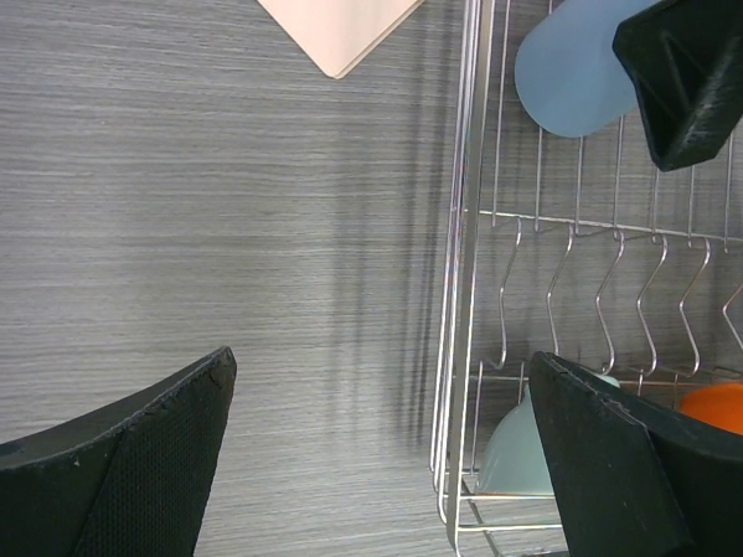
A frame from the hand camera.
**If someone blew on the light-blue cup near (x=574, y=87) from the side facing away from the middle of the photo, which way would it drift in the image, right or left?**
Left

**If the camera were level and pointing due south, would the light-blue cup near (x=574, y=87) be toward the east or west?**
West

**Is a leftward sweep from the image centre the one that risks meeting the dish rack near (x=629, y=269)?**
No

